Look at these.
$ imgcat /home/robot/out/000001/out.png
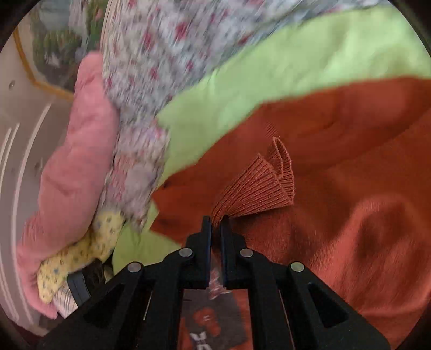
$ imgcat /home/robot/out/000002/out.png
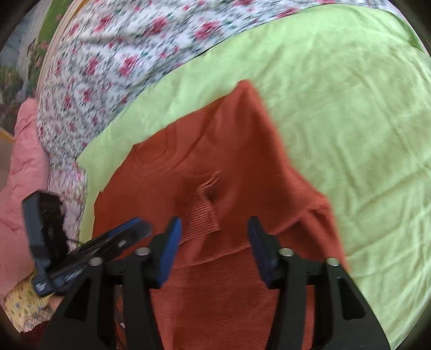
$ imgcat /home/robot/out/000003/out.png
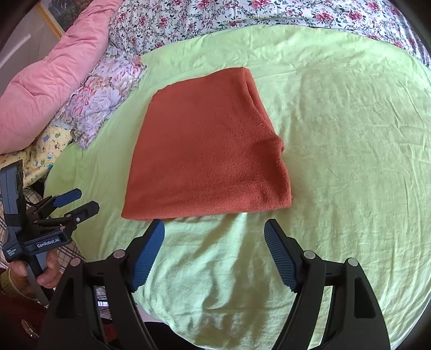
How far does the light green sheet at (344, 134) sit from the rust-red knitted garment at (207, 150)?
201 mm
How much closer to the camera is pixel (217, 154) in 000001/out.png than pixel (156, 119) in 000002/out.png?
135 mm
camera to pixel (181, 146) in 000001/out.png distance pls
309 mm
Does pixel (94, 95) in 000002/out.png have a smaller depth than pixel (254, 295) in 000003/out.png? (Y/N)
N
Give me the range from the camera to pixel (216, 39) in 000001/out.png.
236 mm
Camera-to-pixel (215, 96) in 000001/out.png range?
286 mm
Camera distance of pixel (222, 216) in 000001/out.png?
111 mm
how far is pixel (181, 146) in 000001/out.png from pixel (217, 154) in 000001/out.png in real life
134 mm
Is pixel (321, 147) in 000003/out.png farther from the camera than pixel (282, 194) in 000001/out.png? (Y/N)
Y
